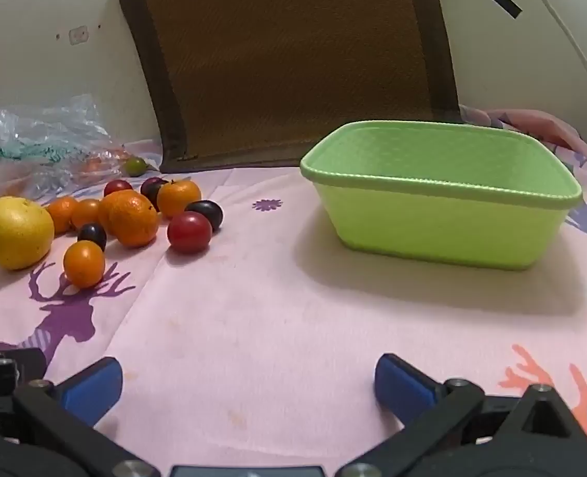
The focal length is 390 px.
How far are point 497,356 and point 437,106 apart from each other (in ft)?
1.192

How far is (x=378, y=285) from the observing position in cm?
20.7

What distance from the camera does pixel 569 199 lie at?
16.4 cm

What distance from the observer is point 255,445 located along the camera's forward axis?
5.04 inches

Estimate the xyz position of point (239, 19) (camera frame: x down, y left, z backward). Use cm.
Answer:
(-26.6, 5.8, -41.3)

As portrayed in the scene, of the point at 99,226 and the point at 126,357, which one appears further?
the point at 99,226

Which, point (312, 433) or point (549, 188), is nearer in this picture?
point (312, 433)

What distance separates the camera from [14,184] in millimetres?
417

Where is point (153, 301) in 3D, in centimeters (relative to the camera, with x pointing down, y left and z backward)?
(3.6, 7.9, -20.8)

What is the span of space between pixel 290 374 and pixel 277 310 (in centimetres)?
4.5

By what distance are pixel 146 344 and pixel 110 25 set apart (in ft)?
1.544

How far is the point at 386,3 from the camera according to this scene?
38.3cm

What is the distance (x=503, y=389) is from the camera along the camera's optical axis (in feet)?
0.447

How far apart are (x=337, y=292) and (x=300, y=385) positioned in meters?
0.065

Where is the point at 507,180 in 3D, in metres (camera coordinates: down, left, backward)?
(-0.055, -0.192, -0.307)

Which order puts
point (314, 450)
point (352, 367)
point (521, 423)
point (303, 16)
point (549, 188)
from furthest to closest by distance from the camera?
point (303, 16)
point (549, 188)
point (352, 367)
point (314, 450)
point (521, 423)

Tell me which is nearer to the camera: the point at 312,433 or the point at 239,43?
the point at 312,433

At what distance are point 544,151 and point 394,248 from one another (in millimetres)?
157

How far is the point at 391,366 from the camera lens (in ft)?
0.393

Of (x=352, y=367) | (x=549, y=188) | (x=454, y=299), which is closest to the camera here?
(x=352, y=367)

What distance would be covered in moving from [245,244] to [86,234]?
12.3cm

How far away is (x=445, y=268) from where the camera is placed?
8.46 inches

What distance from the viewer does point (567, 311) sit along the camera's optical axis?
169 millimetres
